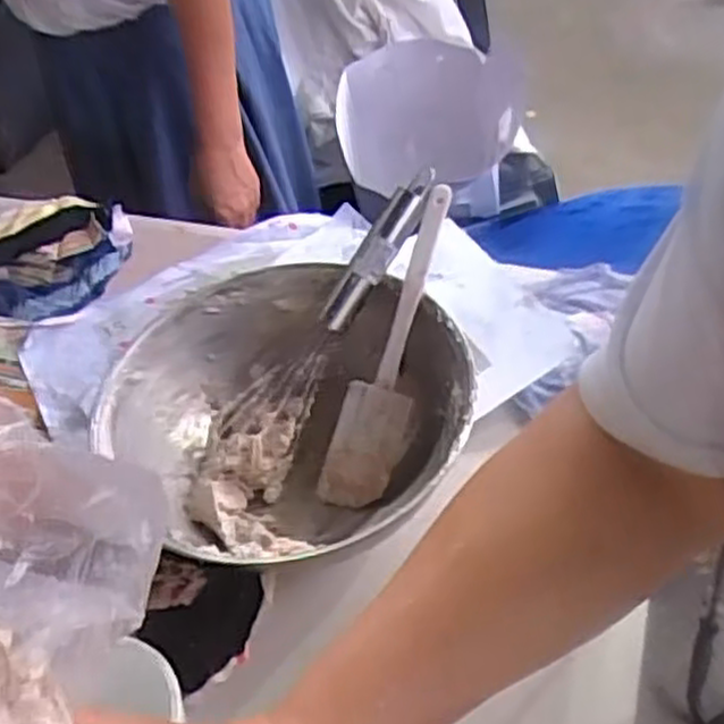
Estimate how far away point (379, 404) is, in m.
0.599
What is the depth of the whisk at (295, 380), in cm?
61.7
